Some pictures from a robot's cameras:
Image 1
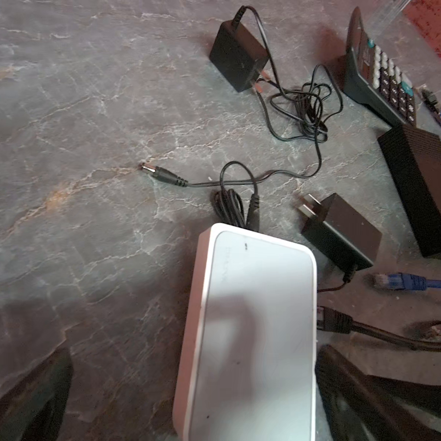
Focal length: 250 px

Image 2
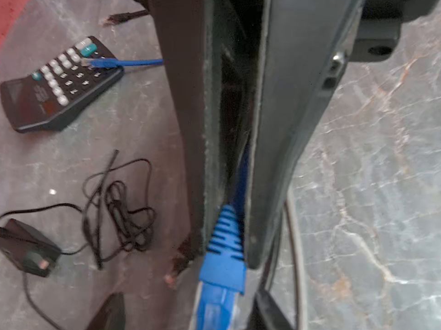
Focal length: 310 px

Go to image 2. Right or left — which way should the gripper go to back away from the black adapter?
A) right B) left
A) right
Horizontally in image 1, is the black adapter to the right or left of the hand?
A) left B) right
B) right
